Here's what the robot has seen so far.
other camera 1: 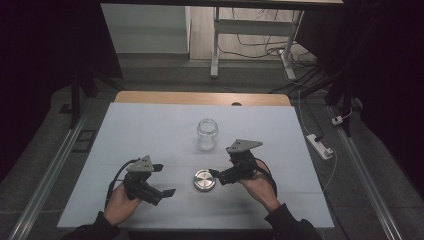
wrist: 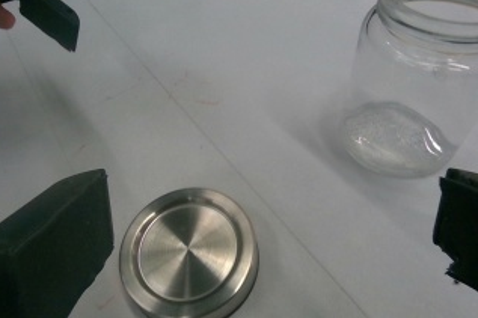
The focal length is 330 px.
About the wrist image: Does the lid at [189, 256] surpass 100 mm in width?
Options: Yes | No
No
